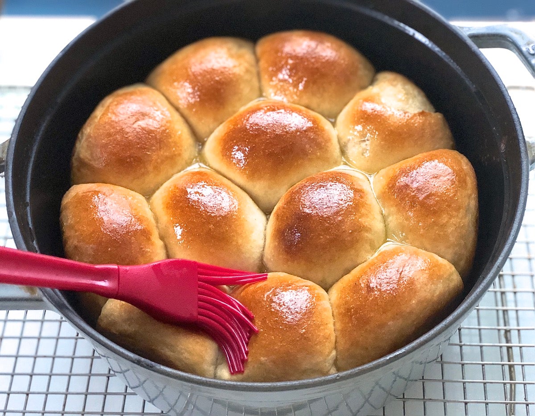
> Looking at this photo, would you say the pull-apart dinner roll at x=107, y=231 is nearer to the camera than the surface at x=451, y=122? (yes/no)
yes
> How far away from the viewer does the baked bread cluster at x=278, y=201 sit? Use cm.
44.0
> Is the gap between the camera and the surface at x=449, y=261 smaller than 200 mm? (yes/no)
no
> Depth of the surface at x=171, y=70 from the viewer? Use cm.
48.1
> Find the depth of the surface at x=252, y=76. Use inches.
18.9
